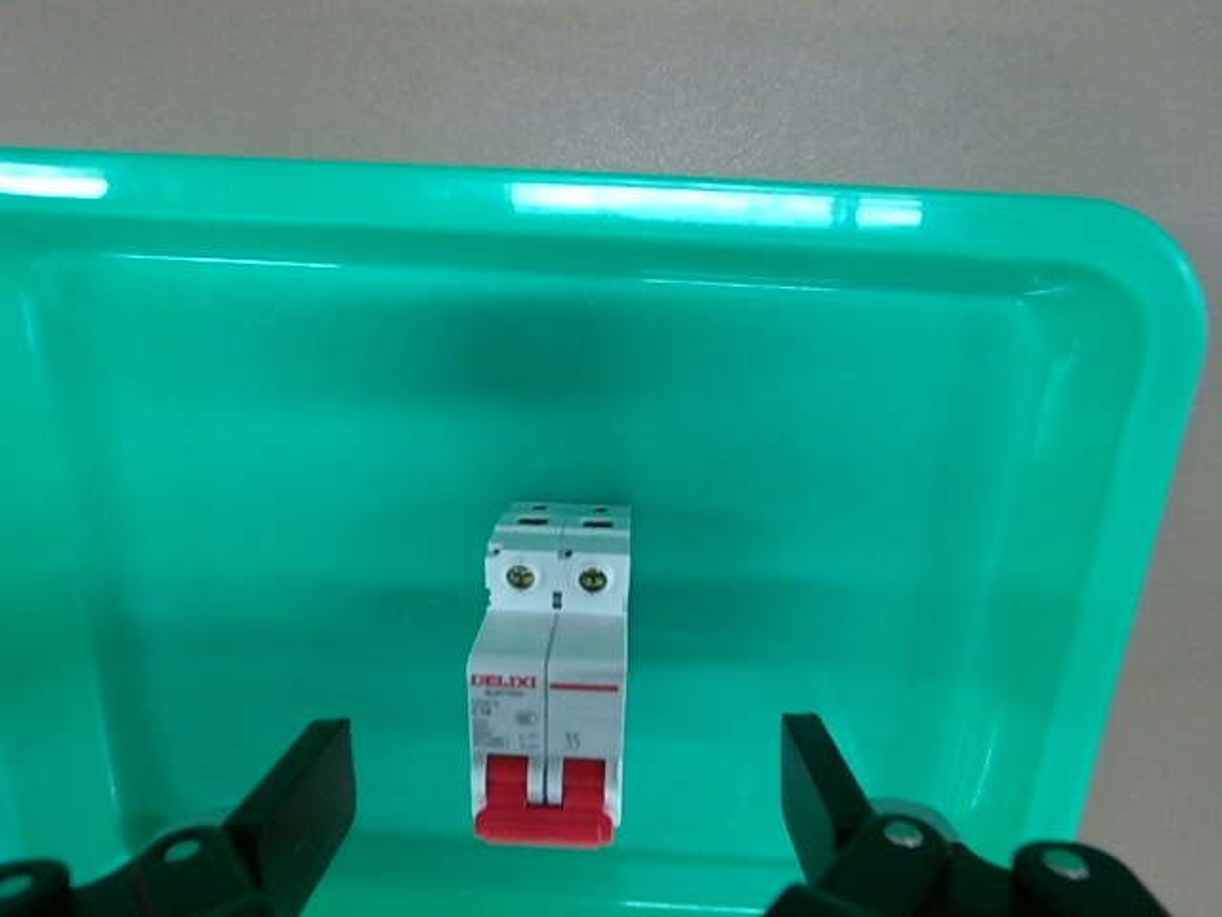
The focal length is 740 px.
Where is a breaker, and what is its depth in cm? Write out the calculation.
Location: (550, 673)
Edges: (468, 672), (625, 677)
Apparent size = sqrt((625 - 468)**2 + (677 - 672)**2) = 157 px
Real size ~ 3.5 cm
Depth = focal length * real size / apparent size = 740 * 3.5 / 157 = 16.5 cm
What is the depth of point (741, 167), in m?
0.195
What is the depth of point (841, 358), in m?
0.207
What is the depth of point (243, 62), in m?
0.191
